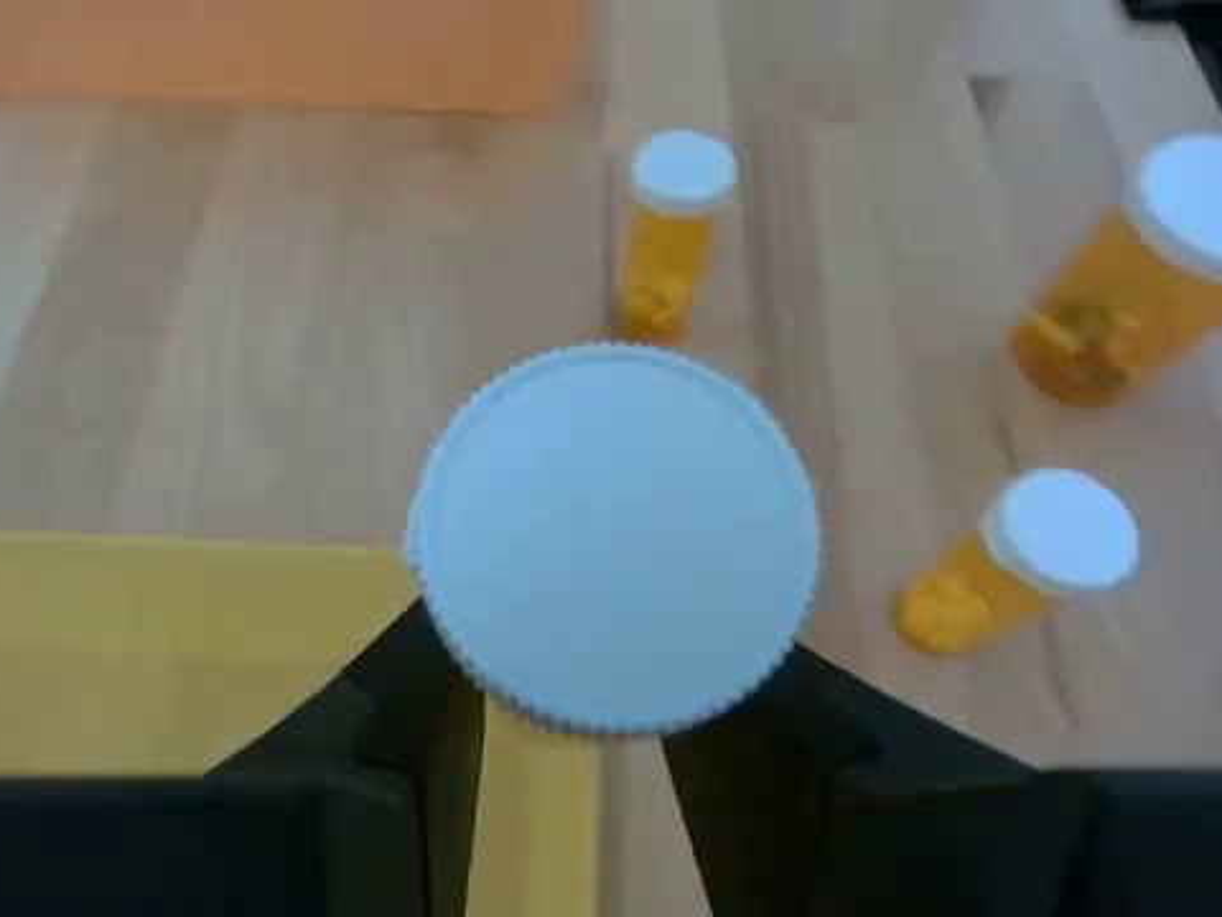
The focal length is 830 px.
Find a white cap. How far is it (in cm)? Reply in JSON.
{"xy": [1215, 194], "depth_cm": 20.0}
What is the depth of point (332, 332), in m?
0.263
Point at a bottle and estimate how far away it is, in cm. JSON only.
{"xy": [1052, 551], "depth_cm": 16.2}
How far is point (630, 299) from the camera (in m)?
0.254
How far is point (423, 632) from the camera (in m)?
0.085
